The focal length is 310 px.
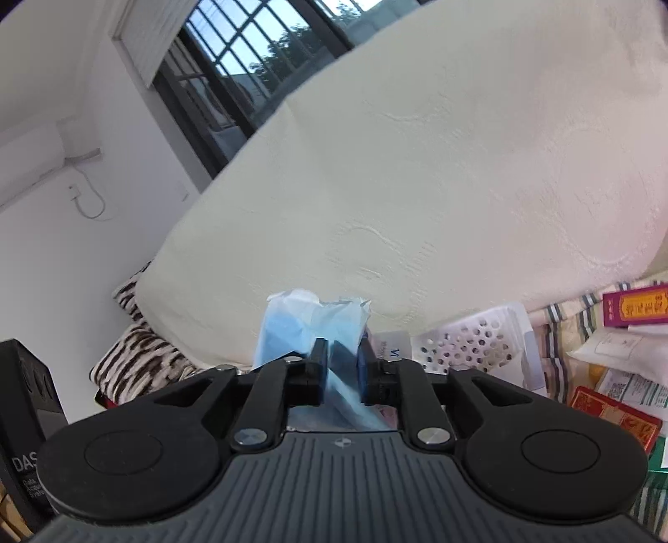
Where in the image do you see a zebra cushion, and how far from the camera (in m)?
(138, 355), 1.178 m

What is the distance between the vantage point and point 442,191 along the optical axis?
0.373 m

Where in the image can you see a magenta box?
(635, 309)

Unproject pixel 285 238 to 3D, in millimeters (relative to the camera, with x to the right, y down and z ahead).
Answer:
(-104, -89, 567)

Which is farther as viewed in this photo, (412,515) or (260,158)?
(260,158)

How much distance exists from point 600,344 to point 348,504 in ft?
1.149

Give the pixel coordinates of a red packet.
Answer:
(614, 414)

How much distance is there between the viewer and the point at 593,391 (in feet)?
0.738

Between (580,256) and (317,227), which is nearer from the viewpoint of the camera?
(580,256)

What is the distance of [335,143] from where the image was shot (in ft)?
1.358

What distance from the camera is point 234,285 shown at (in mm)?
739

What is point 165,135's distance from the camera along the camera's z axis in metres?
1.496

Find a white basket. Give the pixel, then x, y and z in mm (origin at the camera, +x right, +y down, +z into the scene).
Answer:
(468, 343), at (127, 57, 293)

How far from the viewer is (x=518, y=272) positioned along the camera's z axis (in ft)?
1.225

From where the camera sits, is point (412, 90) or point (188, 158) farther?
point (188, 158)

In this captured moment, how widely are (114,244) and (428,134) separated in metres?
1.897

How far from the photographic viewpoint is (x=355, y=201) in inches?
17.70

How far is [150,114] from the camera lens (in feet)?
4.813

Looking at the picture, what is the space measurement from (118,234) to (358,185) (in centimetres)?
177.1

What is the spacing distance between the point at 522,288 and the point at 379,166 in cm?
26.0

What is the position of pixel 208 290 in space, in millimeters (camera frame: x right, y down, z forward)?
(-374, 12, 826)
